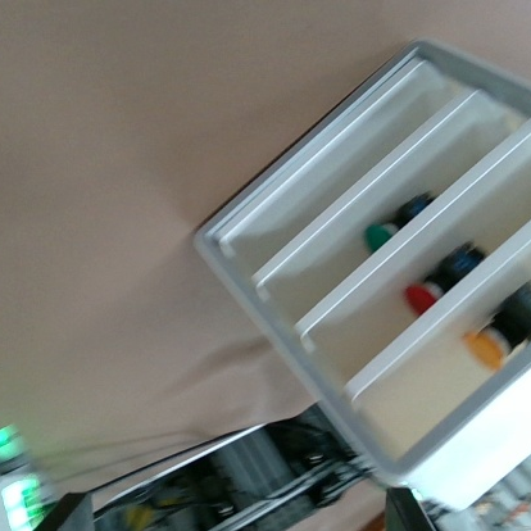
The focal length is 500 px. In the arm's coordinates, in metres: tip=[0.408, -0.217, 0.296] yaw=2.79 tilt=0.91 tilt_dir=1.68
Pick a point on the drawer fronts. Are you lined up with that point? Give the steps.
Drawer fronts: pixel (436, 244)
Spot straight below the gripper: (32, 115)
Error right in the picture ≈ 0.251 m
Error up in the picture ≈ -0.116 m
Picture right, in the arm's axes = (cos(yaw), sin(yaw)) = (cos(2.79), sin(2.79)) = (-0.939, 0.344)
Picture up, in the arm's axes = (-sin(yaw), cos(yaw)) = (-0.344, -0.939)
Move = error right × picture right + error up × picture up = 0.251 × (-0.939, 0.344) + (-0.116) × (-0.344, -0.939) = (-0.196, 0.195) m
New position = tip + move = (0.408, -0.217) + (-0.196, 0.195) = (0.212, -0.022) m
Distance to move = √((-0.196)² + 0.195²) = 0.276 m
Lined up (within 0.02 m)? 0.276 ≥ 0.02, so no
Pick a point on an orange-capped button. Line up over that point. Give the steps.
Orange-capped button: pixel (488, 344)
Spot straight below the gripper: (32, 115)
Error right in the picture ≈ 0.246 m
Error up in the picture ≈ -0.159 m
Picture right, in the arm's axes = (cos(yaw), sin(yaw)) = (cos(2.79), sin(2.79)) = (-0.939, 0.344)
Picture up, in the arm's axes = (-sin(yaw), cos(yaw)) = (-0.344, -0.939)
Move = error right × picture right + error up × picture up = 0.246 × (-0.939, 0.344) + (-0.159) × (-0.344, -0.939) = (-0.176, 0.234) m
New position = tip + move = (0.408, -0.217) + (-0.176, 0.234) = (0.232, 0.017) m
Distance to move = √((-0.176)² + 0.234²) = 0.293 m
Lined up to begin with (within 0.02 m)? 0.293 ≥ 0.02, so no
